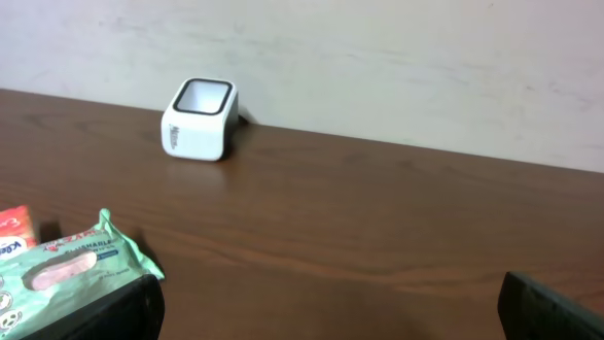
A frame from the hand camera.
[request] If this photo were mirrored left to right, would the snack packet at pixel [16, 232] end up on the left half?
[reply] no
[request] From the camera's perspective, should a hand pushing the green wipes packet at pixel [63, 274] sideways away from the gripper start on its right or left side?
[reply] right
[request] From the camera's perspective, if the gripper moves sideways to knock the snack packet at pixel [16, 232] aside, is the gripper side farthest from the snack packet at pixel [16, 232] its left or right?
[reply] right
